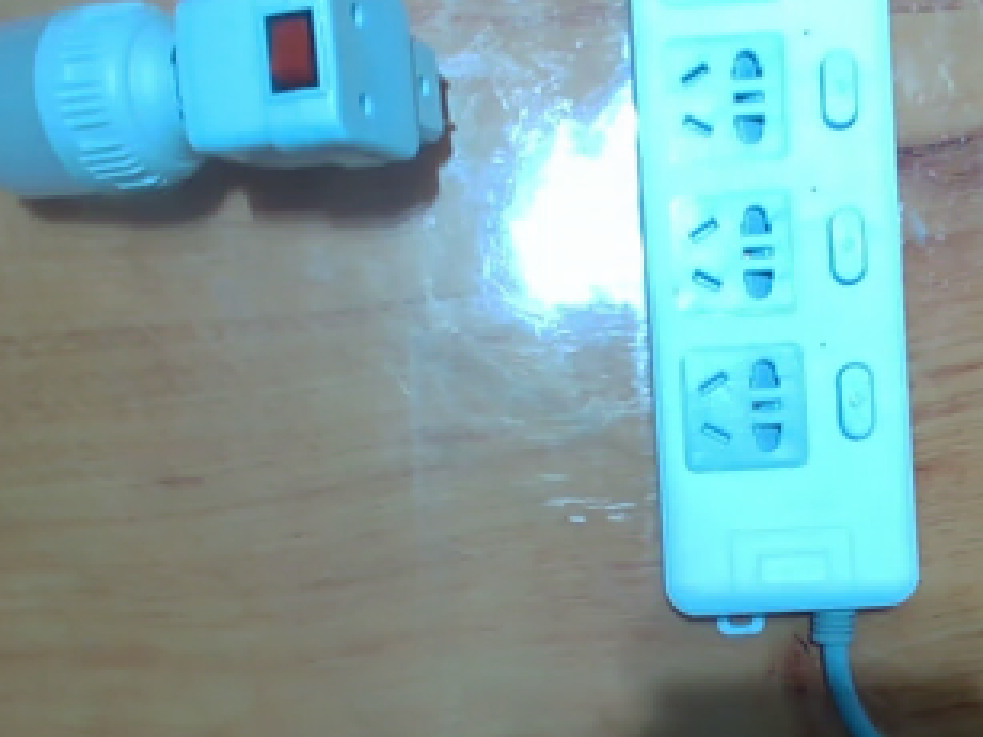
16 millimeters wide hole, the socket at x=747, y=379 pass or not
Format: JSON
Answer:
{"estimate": false}
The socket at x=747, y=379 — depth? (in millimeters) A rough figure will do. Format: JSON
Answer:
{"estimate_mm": 393}
